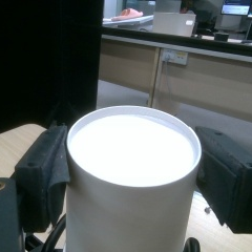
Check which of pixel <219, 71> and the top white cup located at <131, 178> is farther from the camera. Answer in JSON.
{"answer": "pixel <219, 71>"}
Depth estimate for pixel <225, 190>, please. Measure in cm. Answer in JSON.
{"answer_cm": 7.3}
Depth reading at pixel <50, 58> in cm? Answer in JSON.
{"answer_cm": 126.7}
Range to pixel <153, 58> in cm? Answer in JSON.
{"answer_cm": 152.1}
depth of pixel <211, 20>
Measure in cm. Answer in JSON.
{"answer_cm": 335.8}
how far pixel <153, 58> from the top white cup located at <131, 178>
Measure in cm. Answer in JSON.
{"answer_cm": 153.4}
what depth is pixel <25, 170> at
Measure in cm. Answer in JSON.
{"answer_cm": 6.0}
